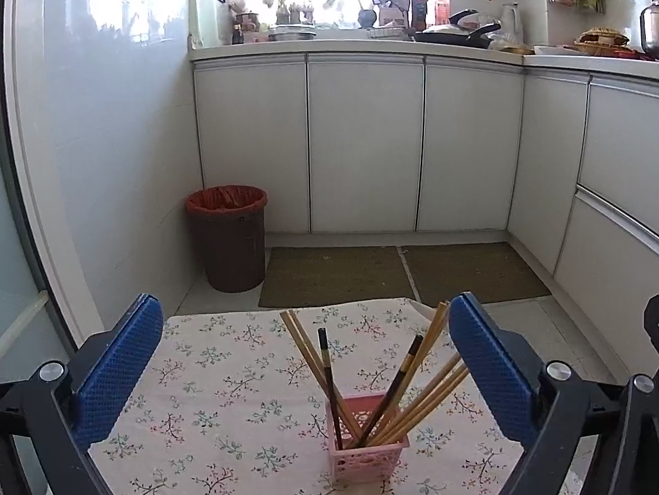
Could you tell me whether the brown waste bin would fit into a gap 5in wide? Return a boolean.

False

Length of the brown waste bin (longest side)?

Approx. 14.6in

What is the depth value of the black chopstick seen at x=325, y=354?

Approx. 12.6in

